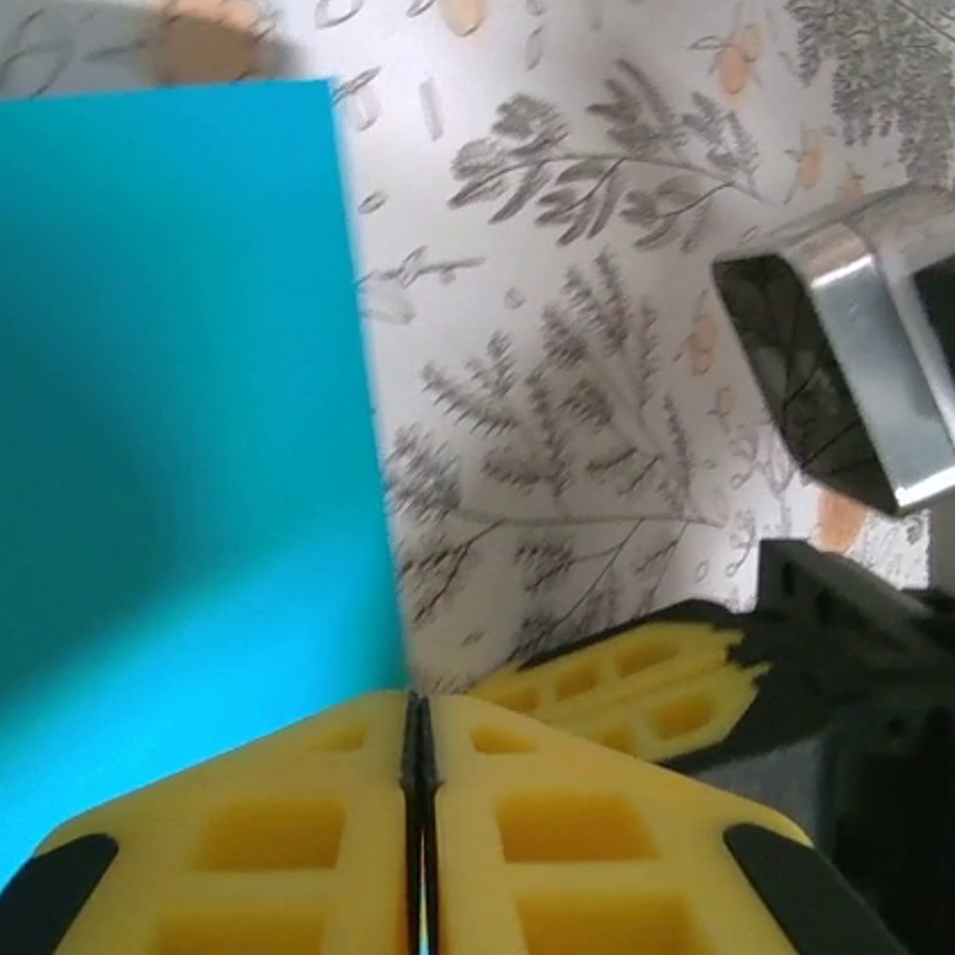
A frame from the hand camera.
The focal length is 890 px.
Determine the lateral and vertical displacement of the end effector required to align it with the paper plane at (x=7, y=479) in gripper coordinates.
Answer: In the tool frame, pointing the fingers straight at the paper plane at (x=7, y=479) calls for a shift of 4.4 centimeters left and 2.3 centimeters up.
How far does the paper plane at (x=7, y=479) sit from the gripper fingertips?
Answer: The distance from the fingertips to the paper plane at (x=7, y=479) is 5.2 centimeters.
